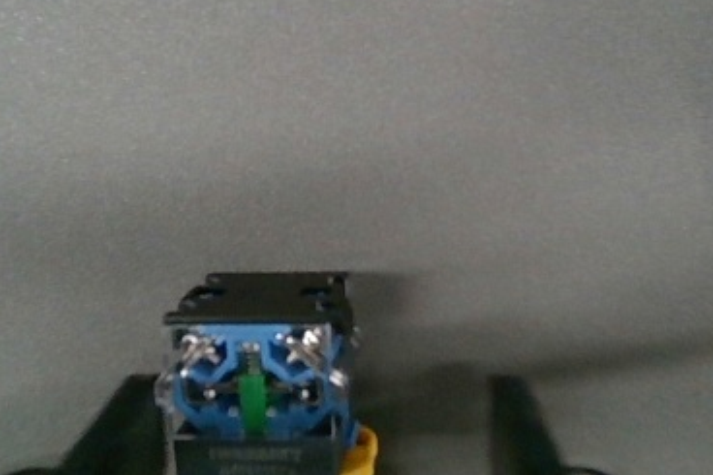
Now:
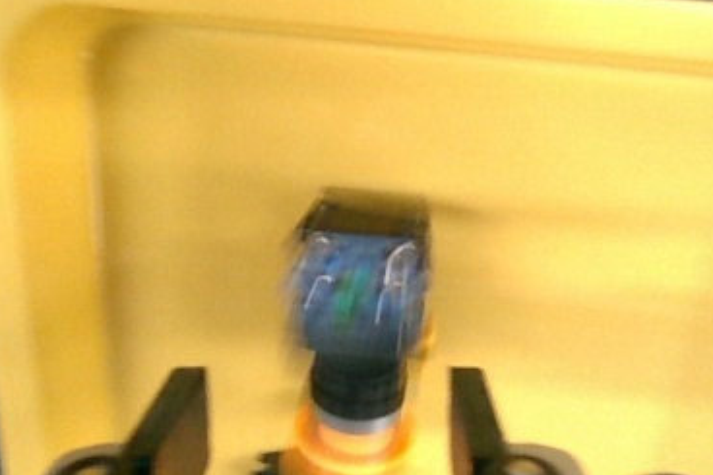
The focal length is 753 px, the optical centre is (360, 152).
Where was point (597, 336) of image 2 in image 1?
out of view
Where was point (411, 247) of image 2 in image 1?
moved
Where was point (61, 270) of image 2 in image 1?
out of view
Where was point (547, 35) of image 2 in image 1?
out of view
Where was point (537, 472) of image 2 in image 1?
on the gripper
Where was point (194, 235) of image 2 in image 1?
out of view
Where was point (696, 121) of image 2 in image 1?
out of view
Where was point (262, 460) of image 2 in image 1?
out of view
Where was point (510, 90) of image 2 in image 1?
out of view
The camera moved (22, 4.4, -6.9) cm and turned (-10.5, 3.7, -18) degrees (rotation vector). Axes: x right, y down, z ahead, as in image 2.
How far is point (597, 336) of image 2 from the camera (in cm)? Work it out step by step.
In image 1: out of view, so can't triangulate
Depth ≈ 23.5 cm
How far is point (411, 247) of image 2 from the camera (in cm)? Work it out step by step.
In image 1: it moved, so can't triangulate
Depth ≈ 19.7 cm
